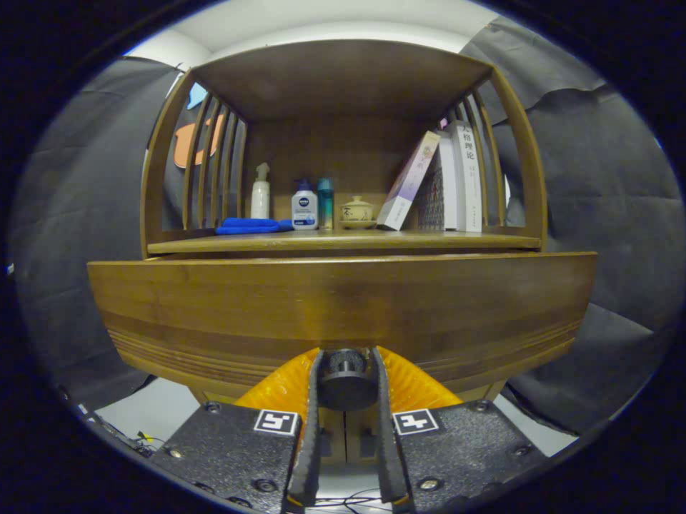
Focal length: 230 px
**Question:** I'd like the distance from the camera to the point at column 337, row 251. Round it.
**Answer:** About 9 in from the camera.

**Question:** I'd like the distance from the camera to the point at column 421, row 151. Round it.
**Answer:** About 14 in from the camera.

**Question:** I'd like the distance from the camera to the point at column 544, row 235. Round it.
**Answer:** About 8 in from the camera.

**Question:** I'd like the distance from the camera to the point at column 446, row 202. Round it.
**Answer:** About 16 in from the camera.

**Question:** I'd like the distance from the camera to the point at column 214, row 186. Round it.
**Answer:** About 16 in from the camera.

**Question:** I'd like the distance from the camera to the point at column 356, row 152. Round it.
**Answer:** About 21 in from the camera.

